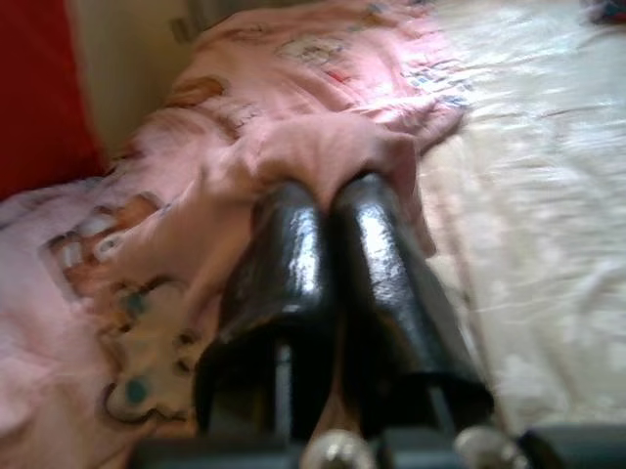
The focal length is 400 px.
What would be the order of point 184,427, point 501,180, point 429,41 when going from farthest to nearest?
point 429,41, point 501,180, point 184,427

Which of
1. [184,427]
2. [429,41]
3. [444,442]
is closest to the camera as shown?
[444,442]

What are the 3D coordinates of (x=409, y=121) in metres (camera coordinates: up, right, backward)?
(0.186, 0.172, -0.662)

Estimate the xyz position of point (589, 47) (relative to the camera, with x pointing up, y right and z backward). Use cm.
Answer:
(37.8, 57.9, -79.3)

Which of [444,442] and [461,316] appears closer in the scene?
[444,442]

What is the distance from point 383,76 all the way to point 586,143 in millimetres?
400

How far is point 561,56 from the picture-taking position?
2.592ft

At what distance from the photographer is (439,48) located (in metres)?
0.892

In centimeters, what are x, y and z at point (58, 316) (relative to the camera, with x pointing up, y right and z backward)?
(-10.2, -29.9, -46.4)

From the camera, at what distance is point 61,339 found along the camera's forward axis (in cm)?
43.2

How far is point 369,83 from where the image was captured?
2.642 ft

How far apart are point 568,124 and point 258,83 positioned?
24.59 inches

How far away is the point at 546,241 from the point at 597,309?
99mm

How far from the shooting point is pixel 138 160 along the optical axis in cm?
73.8

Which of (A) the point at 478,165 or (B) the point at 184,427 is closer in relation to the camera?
(B) the point at 184,427

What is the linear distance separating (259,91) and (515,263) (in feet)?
2.099

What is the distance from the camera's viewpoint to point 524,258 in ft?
1.497

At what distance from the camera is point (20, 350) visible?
16.24 inches

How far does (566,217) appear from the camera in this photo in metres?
0.492

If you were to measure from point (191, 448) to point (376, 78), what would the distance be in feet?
2.808

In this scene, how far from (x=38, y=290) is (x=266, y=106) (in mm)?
523

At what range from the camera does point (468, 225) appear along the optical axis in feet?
1.668

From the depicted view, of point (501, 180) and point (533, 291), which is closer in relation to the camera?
point (533, 291)
